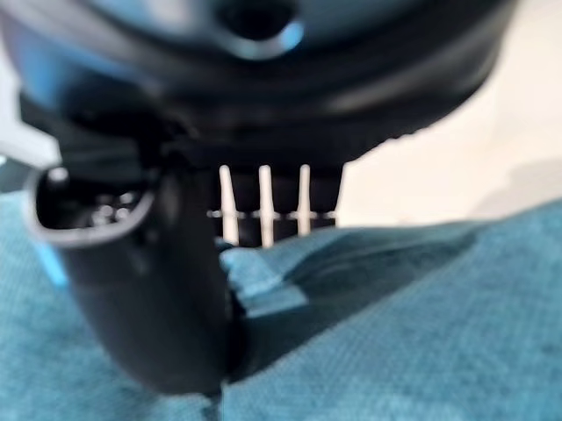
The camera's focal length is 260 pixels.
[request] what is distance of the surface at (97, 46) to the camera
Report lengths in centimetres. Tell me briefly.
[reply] 4.2cm.
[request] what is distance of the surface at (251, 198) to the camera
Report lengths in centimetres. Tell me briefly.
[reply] Its depth is about 14.2cm.
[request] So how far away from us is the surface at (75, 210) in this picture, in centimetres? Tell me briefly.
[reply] Looks like 6.5cm.
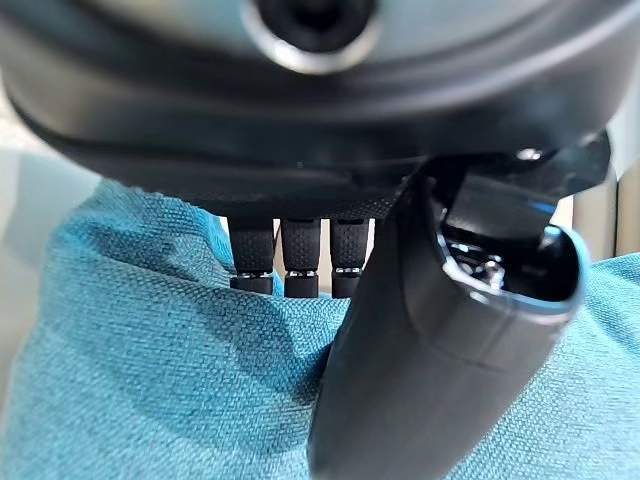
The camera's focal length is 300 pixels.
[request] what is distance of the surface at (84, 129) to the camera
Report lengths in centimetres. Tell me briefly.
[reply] 5.6cm.
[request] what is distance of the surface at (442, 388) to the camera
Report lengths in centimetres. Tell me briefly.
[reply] Its depth is about 7.7cm.
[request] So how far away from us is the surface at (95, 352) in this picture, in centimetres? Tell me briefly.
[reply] Looks like 11.2cm.
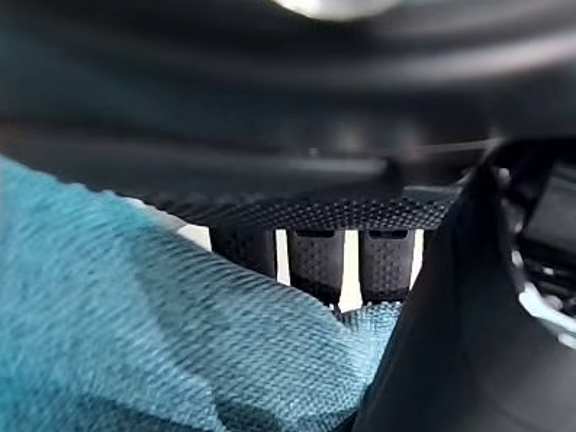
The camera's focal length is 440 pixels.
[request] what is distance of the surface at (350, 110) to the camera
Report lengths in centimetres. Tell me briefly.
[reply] 5.6cm.
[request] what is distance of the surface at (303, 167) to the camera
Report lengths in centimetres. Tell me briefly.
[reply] Its depth is about 6.8cm.
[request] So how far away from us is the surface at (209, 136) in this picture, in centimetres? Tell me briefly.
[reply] Looks like 6.3cm.
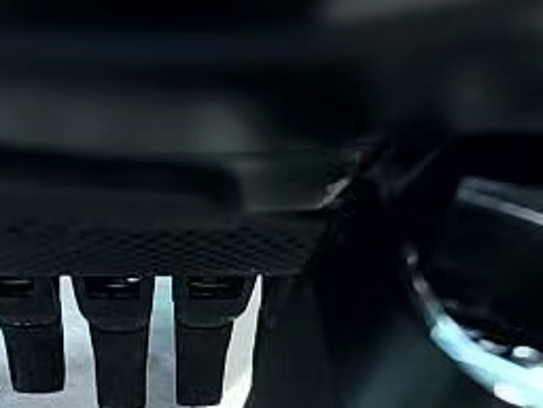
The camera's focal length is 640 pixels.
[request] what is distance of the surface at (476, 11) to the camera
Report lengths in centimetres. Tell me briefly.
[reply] 5.2cm.
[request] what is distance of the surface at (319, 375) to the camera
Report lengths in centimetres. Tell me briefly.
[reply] Its depth is about 7.1cm.
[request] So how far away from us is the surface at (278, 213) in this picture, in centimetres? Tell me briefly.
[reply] Looks like 8.7cm.
